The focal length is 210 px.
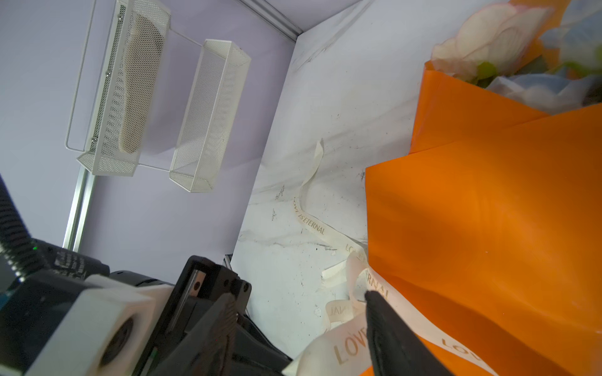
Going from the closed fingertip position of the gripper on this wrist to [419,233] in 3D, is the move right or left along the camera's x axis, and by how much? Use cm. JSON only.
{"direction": "right", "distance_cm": 12.1}

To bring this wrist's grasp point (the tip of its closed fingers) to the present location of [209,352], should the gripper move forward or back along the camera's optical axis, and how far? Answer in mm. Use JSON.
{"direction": "back", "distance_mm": 26}

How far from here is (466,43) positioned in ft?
0.642

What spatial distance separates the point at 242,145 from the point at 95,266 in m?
0.527

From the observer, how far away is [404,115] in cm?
29.2

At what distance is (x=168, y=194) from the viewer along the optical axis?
23.66 inches

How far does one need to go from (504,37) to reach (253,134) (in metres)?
0.593

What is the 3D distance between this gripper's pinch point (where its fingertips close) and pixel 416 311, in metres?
0.159

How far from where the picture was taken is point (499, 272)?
16.2cm

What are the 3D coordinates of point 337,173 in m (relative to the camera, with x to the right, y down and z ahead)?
(0.071, -0.015, 0.375)

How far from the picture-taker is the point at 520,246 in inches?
5.93

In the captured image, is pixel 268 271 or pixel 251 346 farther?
pixel 268 271

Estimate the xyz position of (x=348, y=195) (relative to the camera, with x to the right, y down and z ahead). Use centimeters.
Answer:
(8.3, 2.1, 34.4)

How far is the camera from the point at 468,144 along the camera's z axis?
0.561 feet

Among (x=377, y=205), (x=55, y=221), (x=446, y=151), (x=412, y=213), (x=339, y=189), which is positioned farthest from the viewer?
(x=55, y=221)

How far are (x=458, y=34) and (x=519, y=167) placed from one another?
134 millimetres

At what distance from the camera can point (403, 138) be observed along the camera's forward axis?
0.939ft

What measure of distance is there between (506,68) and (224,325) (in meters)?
0.279

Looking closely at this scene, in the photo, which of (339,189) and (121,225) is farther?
(121,225)

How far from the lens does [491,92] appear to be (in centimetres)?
15.6

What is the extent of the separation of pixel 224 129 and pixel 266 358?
0.458m

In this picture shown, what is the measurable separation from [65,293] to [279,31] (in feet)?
2.366

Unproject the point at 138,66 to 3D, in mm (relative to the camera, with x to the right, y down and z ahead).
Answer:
(-296, -202, 393)

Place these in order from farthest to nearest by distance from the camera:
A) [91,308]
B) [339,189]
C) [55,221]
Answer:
[55,221], [339,189], [91,308]

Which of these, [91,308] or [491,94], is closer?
[91,308]

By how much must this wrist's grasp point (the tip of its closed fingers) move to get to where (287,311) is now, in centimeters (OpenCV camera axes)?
(-1.7, 18.3, 31.4)

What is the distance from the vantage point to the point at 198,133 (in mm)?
570
